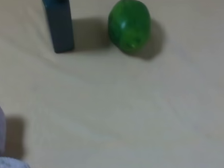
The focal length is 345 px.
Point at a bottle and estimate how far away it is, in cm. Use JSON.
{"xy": [56, 15], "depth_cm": 46.9}
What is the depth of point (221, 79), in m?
0.508
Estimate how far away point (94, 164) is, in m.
0.461
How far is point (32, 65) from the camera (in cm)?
53.2
